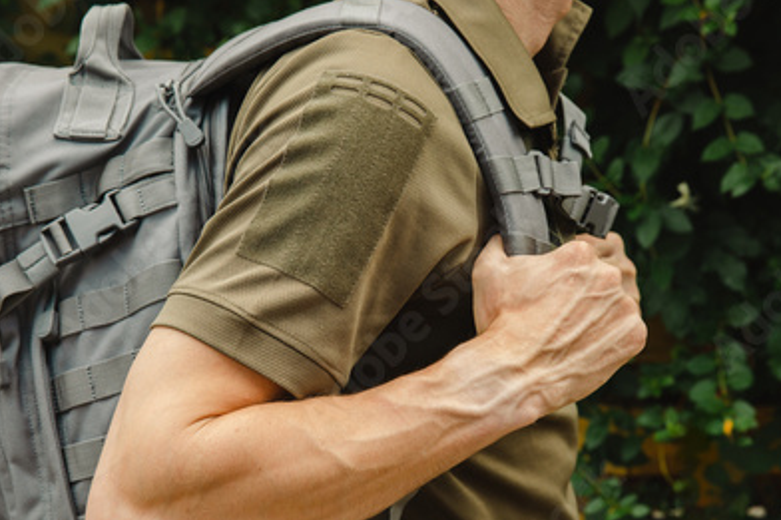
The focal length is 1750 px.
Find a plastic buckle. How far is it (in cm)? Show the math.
Location: (82, 230)
Endpoints: (46, 250), (120, 212)
Apparent size = √((120 − 46)² + (250 − 212)²) = 83 px
Actual size ≈ 5.2 cm
Distance from the camera = focal length × actual size ÷ apparent size = 1750 × 5.2 ÷ 83 = 109.6 cm
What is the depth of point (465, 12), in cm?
115.3
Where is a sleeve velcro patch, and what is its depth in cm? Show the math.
Location: (337, 184)
Endpoints: (293, 277), (387, 84)
Apparent size = √((387 − 293)² + (277 − 84)²) = 215 px
Actual size ≈ 12.1 cm
Distance from the camera = focal length × actual size ÷ apparent size = 1750 × 12.1 ÷ 215 = 98.5 cm
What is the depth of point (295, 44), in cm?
107.8
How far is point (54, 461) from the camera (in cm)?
109.1
